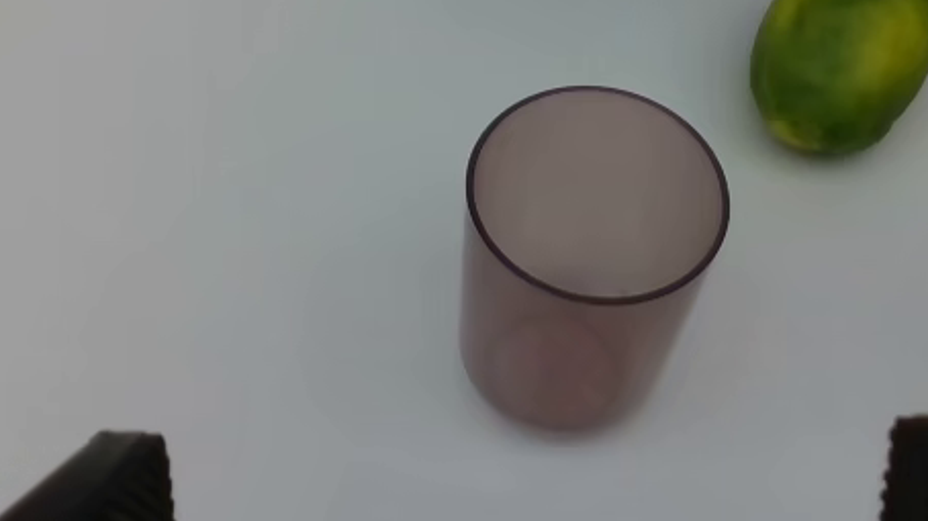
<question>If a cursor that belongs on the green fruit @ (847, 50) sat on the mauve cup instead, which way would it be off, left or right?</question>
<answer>Left.</answer>
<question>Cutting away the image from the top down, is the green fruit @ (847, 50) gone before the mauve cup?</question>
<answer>Yes.</answer>
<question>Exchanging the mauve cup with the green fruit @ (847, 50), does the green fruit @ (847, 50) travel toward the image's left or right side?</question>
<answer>Left.</answer>
